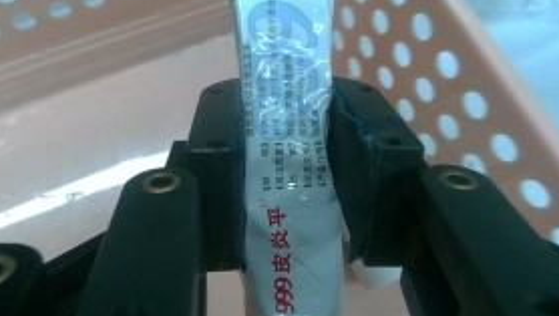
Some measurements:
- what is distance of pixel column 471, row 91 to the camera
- About 5.2 inches.
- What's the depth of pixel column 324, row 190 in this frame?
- About 3.7 inches from the camera.
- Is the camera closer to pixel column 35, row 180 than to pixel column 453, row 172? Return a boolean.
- false
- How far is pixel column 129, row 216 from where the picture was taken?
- Around 2.6 inches.
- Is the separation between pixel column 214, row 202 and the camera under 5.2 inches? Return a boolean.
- true
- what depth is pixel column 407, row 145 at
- Roughly 3.2 inches.
